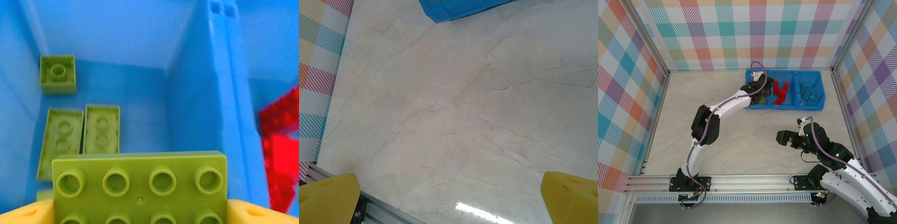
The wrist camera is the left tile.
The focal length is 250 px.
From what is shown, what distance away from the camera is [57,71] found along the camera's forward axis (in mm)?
228

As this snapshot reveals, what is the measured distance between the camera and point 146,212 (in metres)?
0.09

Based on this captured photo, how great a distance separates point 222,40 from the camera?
0.16m

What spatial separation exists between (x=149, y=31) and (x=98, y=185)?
0.526 feet

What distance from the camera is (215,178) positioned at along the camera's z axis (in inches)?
3.45

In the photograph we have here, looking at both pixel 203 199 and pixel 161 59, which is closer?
pixel 203 199

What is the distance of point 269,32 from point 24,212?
23.0cm

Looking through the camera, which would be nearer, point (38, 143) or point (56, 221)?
point (56, 221)

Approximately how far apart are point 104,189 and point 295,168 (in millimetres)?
168

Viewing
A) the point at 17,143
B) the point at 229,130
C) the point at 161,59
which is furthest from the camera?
the point at 161,59

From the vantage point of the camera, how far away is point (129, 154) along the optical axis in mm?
90

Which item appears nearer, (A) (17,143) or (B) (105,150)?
(A) (17,143)

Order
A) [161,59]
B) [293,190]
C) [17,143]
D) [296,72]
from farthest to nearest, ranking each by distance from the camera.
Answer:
[296,72], [161,59], [293,190], [17,143]

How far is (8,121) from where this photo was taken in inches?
6.50

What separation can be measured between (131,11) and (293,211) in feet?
0.78

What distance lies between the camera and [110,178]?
3.37 inches

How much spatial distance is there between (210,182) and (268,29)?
7.16 inches

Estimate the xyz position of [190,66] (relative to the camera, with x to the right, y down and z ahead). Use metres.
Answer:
(0.030, -0.034, 0.187)

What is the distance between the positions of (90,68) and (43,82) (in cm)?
5.2

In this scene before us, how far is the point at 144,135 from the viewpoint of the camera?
0.778 ft

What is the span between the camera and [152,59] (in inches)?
9.77

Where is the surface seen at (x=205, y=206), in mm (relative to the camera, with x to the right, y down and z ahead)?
(20, 34, 87)

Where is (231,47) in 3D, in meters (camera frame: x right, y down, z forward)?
(0.050, -0.040, 0.155)
